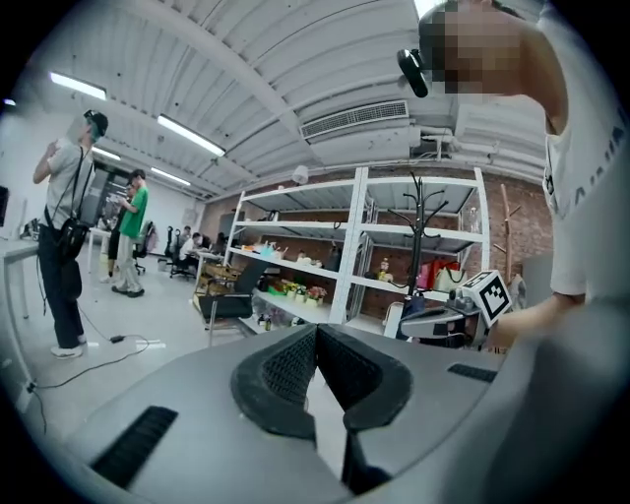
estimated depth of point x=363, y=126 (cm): 137
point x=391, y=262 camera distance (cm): 159
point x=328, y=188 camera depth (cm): 152
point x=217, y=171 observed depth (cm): 339
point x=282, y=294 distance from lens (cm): 174
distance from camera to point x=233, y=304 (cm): 144
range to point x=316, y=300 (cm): 156
